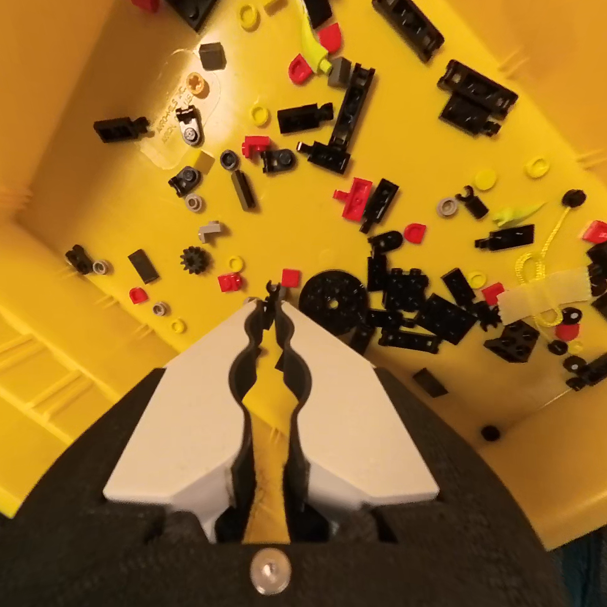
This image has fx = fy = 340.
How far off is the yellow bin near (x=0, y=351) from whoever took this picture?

11.3cm

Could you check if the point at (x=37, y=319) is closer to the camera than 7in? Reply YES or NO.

YES

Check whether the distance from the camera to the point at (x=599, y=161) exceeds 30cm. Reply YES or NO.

NO

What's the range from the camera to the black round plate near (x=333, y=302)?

16.8cm

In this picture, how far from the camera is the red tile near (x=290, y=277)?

16.3cm

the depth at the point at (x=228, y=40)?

14.5cm

